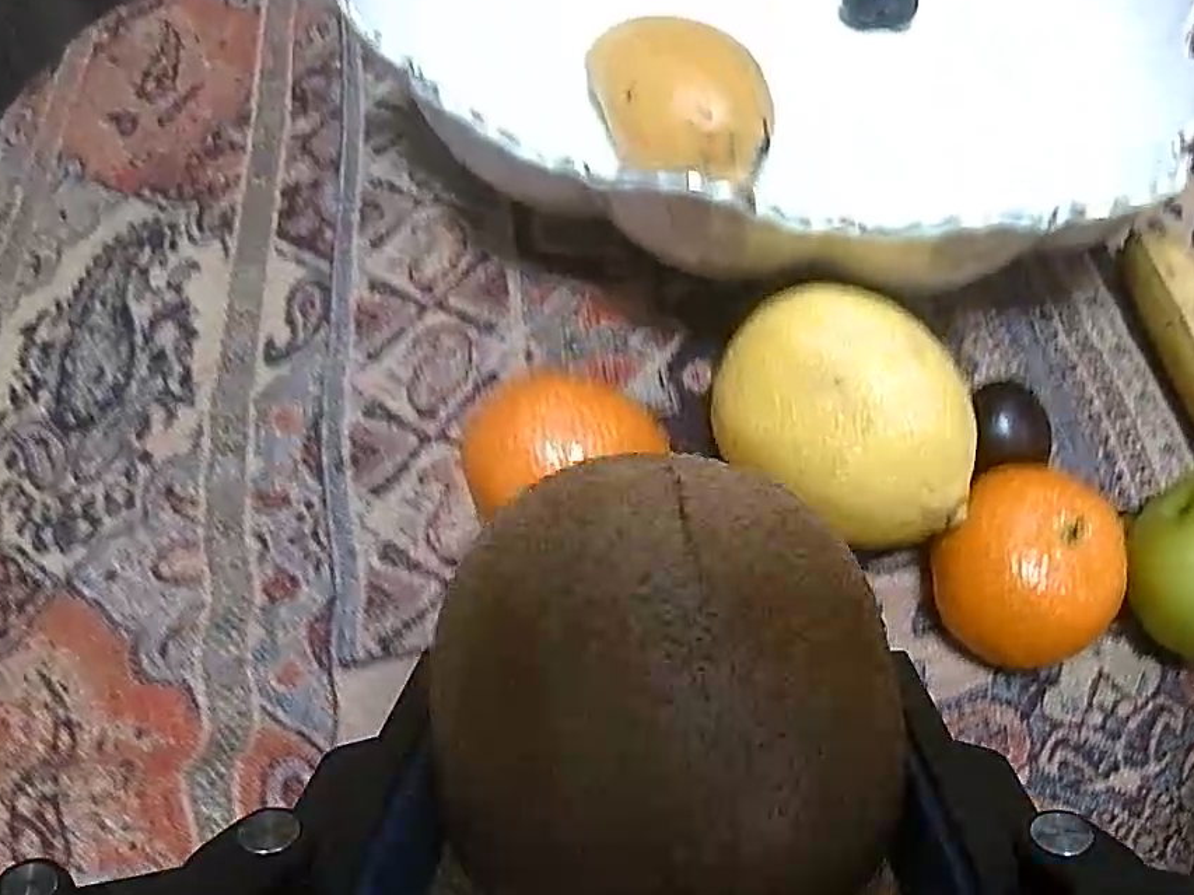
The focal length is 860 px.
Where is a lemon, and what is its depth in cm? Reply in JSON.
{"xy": [840, 398], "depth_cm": 17.2}
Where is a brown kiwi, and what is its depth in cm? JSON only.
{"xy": [669, 733], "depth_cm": 8.0}
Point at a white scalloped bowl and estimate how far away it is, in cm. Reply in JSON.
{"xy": [1042, 101], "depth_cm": 27.1}
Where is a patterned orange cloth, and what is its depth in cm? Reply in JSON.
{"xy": [156, 531], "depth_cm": 20.0}
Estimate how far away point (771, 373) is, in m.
0.178
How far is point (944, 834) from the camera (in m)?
0.079
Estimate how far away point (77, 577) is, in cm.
19.2
